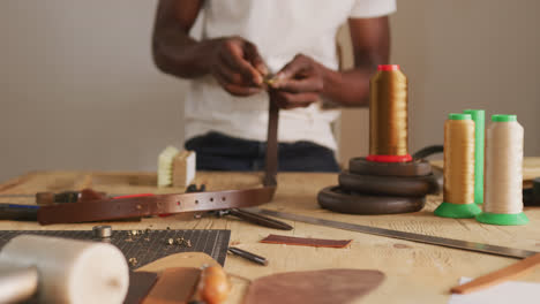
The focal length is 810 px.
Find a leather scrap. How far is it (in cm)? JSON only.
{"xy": [305, 241], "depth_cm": 119.5}
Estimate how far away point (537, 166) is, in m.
1.518
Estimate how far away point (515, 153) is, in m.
1.285
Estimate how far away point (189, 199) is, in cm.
134.4
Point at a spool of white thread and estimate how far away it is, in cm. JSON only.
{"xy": [503, 173], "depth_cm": 128.8}
